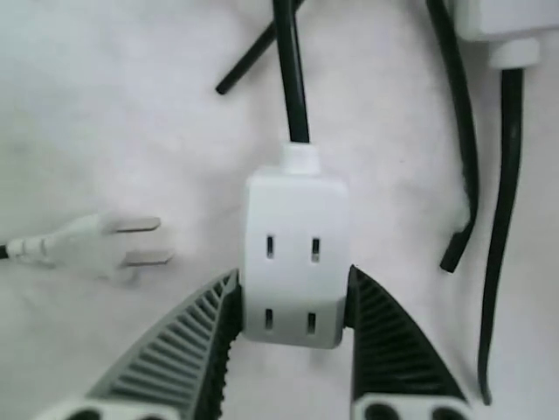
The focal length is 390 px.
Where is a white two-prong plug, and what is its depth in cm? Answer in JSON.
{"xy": [88, 245], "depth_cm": 12.4}
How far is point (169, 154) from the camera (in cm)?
12.4
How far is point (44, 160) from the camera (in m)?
0.126
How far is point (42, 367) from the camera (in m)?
0.159
